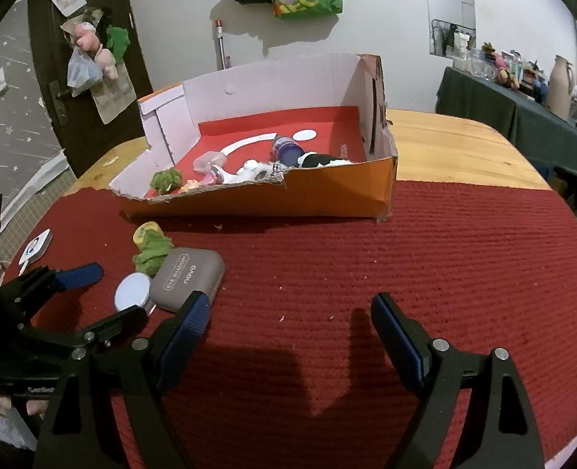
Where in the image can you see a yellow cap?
(144, 227)

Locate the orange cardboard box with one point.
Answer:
[329, 201]

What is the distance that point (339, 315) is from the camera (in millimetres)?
125

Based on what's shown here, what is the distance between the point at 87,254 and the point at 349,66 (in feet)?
1.367

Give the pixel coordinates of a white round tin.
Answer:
[133, 290]

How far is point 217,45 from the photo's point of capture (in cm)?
103.7

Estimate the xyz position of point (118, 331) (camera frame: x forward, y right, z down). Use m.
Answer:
(0.116, -0.110, 0.063)

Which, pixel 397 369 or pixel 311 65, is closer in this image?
pixel 397 369

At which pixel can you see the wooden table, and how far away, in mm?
[453,154], 243 mm

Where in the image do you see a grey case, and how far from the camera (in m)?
[188,279], 0.143 m

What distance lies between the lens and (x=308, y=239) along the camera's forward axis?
6.65 inches

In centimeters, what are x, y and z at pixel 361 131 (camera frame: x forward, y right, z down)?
(29.8, 10.1, -14.3)

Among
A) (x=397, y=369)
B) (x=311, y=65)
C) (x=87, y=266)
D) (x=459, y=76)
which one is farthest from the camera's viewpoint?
(x=459, y=76)

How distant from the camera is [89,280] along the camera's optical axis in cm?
15.4

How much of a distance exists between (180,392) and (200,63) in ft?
5.325

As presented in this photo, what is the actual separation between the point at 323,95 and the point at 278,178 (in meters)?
0.231

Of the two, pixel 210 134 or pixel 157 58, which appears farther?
pixel 157 58

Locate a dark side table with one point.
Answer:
(523,112)

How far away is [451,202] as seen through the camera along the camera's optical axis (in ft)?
0.590

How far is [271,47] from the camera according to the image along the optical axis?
3.389ft

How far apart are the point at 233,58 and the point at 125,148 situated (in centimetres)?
104.5

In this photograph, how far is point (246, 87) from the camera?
30.1 cm
